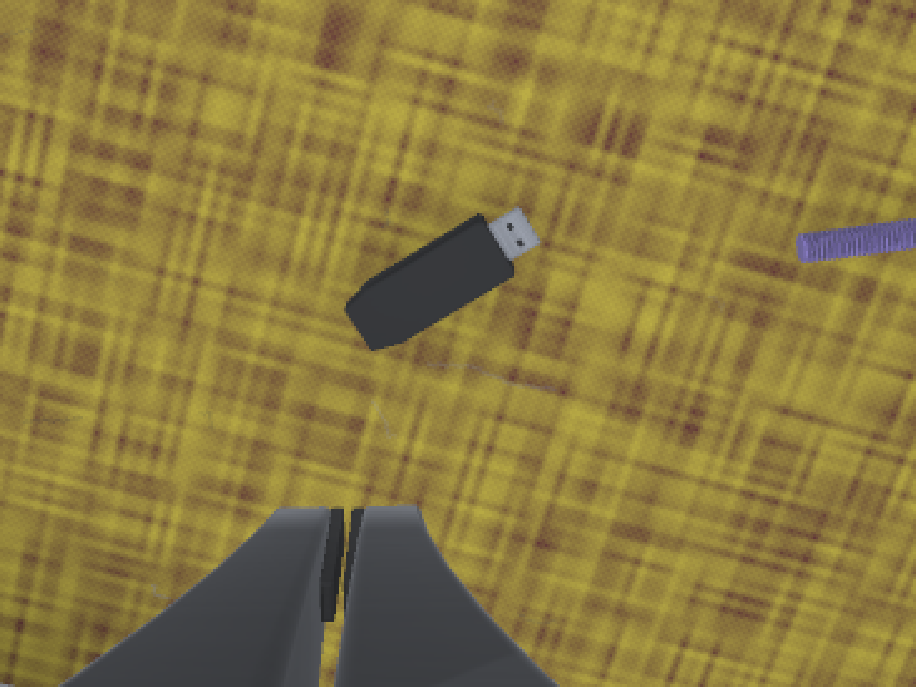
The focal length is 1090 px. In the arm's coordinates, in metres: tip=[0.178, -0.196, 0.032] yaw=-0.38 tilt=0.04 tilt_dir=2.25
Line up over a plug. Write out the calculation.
Plug: at (440, 279)
Where the gripper would land: (396, 300)
Error right in the picture ≈ 0.008 m
Error up in the picture ≈ 0.004 m
Picture right, in the arm's axes = (cos(yaw), sin(yaw)) = (cos(-0.38), sin(-0.38)) = (0.929, -0.371)
Picture up, in the arm's axes = (-sin(yaw), cos(yaw)) = (0.371, 0.929)
Move = error right × picture right + error up × picture up = 0.008 × (0.929, -0.371) + 0.004 × (0.371, 0.929) = (0.009, 0.001) m
Goal = tip + move = (0.178, -0.196) + (0.009, 0.001) = (0.187, -0.195) m
Length of the move = √(0.009² + 0.001²) = 0.009 m
Already lined up (within 0.02 m)? 0.009 < 0.02, so yes
